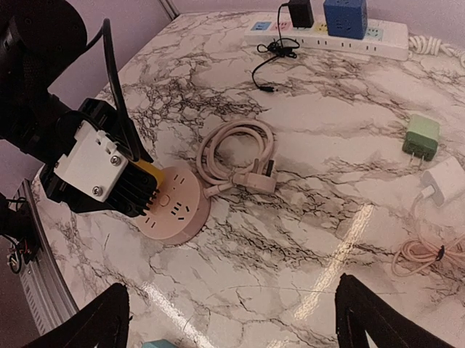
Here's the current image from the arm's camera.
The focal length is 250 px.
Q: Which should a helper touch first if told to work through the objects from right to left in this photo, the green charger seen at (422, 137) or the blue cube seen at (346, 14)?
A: the green charger
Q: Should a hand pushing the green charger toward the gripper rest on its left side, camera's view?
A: no
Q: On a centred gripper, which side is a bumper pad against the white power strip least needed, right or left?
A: left
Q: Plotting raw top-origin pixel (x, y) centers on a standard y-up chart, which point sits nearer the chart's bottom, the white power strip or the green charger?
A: the white power strip
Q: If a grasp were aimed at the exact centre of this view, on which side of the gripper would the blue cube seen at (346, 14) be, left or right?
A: right
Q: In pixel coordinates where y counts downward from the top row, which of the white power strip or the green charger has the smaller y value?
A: the white power strip
